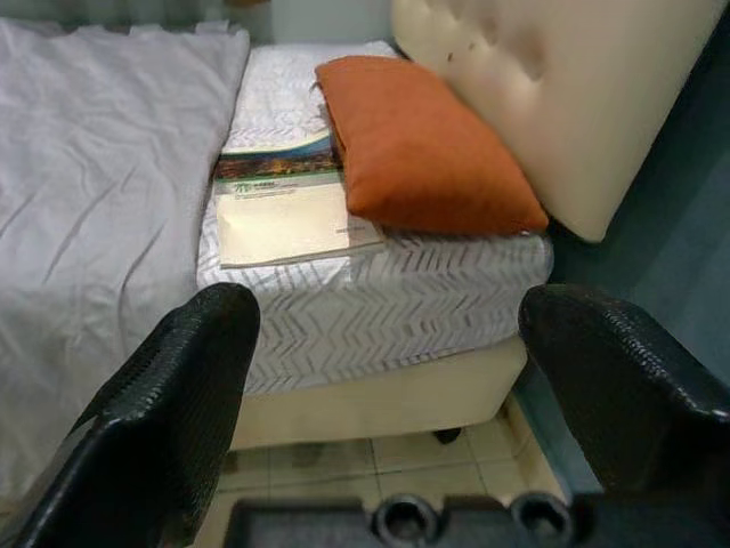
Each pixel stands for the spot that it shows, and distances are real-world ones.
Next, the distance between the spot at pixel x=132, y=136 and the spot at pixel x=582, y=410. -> Around 77.8 centimeters, point to point.
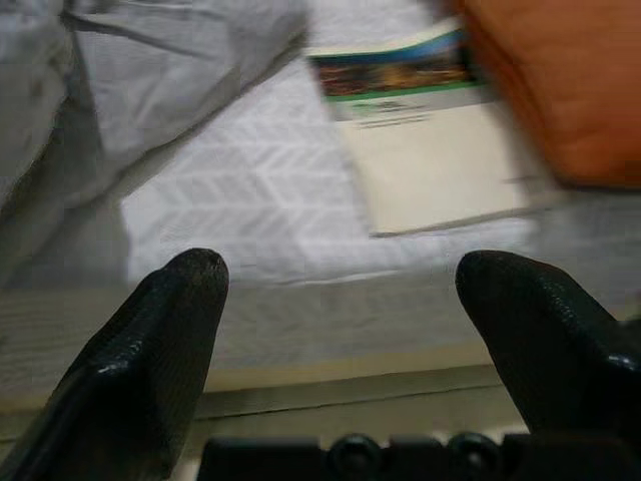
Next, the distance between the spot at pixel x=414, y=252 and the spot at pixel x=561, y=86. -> Around 19.7 centimeters, point to point.
